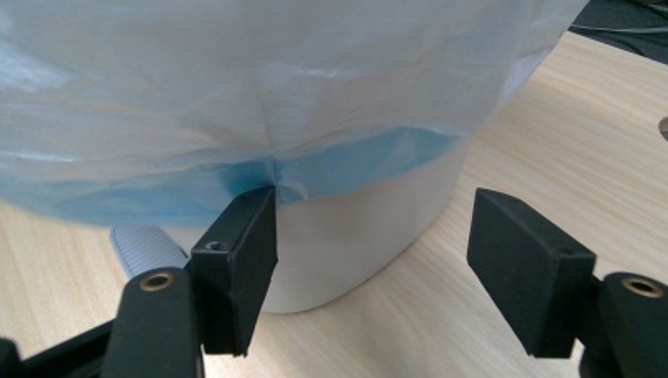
Q1. I want the one farther from the camera, the spot at [247, 212] or the spot at [331, 342].
A1. spot at [331, 342]

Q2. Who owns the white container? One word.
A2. Unknown

Q3. distance between the spot at [331, 342] and the spot at [308, 138]? Report lengths in m. Leave out the unit.
A3. 0.135

Q4. How much is the distance from the spot at [448, 165] to the hem at [320, 168]? Report lengths in m. Leave out the unit.
A4. 0.113

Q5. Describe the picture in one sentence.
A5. A black two-jawed gripper is at a white container lined with a translucent, blue-edged plastic bag, on a light wood-grain surface.

Q6. What distance separates the spot at [308, 138] from the camera? Report lengths in m. Leave out the unit.
A6. 0.086

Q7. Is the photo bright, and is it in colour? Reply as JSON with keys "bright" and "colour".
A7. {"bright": true, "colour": true}

